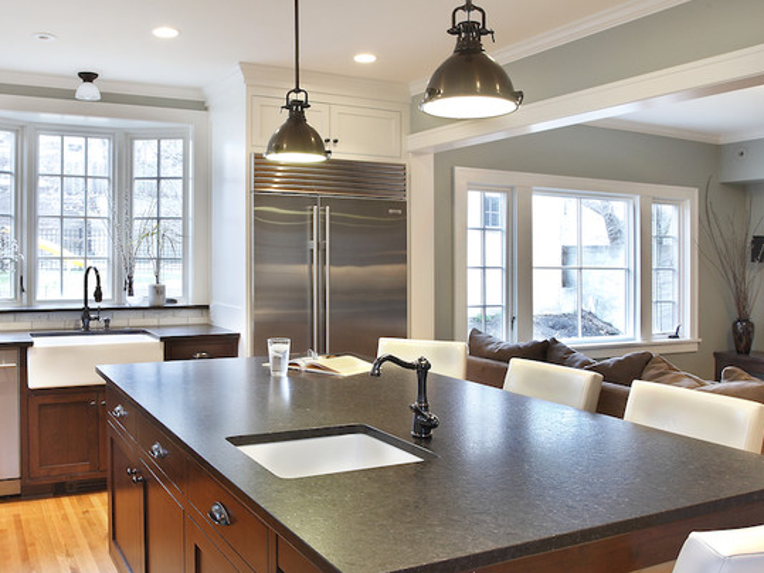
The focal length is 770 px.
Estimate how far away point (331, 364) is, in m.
3.20
